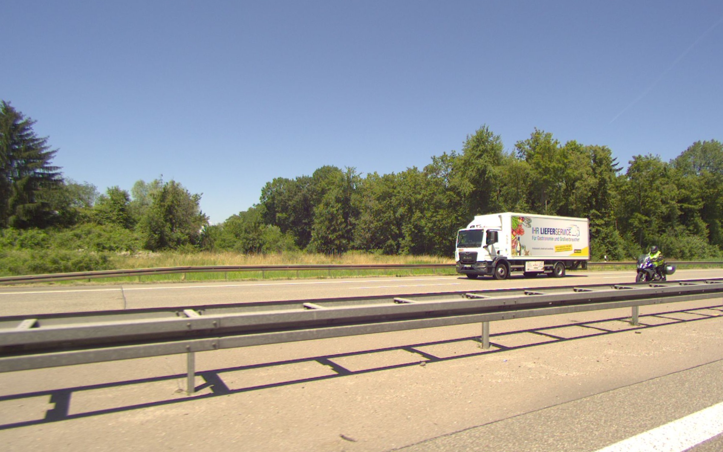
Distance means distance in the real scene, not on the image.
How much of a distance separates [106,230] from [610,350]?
2130 inches

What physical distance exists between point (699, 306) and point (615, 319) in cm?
368

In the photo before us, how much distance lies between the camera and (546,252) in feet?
82.4

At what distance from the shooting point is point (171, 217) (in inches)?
2094

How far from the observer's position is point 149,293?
12943 mm

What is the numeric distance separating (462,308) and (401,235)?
2865 inches

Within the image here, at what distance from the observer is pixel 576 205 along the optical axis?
66.6 m

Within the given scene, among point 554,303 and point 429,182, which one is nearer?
point 554,303

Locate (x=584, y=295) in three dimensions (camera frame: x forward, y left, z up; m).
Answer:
(6.91, -3.70, -1.11)

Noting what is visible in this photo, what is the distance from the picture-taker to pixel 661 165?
2900 inches

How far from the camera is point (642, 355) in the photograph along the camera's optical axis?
5.59m

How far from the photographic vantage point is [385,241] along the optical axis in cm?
7788

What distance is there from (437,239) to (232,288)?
48.4m

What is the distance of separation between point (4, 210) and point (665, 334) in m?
58.7

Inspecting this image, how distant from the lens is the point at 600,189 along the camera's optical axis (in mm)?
69648

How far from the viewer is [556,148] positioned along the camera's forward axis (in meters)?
56.3

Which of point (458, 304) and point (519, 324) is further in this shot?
point (519, 324)

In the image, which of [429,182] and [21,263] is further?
[429,182]

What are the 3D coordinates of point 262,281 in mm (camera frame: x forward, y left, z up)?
(18256, 4306, -2340)

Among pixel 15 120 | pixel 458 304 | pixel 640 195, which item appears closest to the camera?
pixel 458 304

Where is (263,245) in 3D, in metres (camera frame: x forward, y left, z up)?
(66.30, 15.40, -2.95)

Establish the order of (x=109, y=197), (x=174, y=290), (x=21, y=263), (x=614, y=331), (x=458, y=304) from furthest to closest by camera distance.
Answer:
(x=109, y=197)
(x=21, y=263)
(x=174, y=290)
(x=614, y=331)
(x=458, y=304)

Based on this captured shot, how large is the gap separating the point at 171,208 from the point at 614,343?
55.8 metres
